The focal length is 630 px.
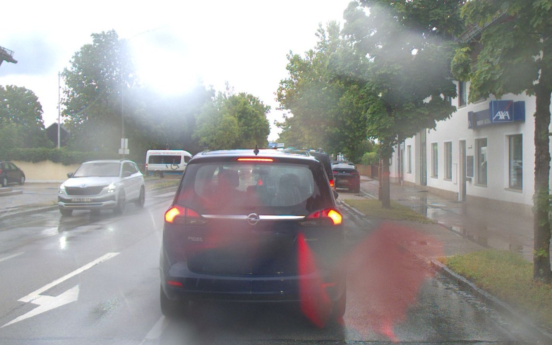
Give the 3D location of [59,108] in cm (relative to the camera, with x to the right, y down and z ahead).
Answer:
(-1460, -415, 4279)

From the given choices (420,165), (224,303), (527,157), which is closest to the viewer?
(224,303)

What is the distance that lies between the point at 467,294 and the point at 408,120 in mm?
12237

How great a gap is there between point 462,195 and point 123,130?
1268 inches

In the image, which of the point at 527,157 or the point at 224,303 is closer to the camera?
the point at 224,303

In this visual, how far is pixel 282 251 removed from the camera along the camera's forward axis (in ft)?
17.9

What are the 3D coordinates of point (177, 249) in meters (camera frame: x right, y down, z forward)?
(-0.85, 0.64, 5.47)

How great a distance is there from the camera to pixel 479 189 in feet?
73.8

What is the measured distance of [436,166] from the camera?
31.0 m

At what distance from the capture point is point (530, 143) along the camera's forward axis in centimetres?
1714

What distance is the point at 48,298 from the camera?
712cm

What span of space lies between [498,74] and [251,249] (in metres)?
4.10

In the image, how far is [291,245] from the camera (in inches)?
216

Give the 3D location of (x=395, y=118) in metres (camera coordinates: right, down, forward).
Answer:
(3.80, -1.61, 19.63)

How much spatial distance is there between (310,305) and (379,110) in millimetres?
13954

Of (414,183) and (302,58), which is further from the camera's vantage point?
(302,58)

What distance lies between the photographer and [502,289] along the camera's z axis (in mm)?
7004

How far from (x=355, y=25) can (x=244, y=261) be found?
559 inches

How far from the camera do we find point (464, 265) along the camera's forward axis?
872cm

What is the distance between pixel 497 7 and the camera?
6.96m

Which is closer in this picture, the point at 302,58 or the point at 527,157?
the point at 527,157

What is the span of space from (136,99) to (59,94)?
311 inches

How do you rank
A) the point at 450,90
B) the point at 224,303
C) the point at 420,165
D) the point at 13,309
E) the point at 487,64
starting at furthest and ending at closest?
1. the point at 420,165
2. the point at 450,90
3. the point at 487,64
4. the point at 13,309
5. the point at 224,303
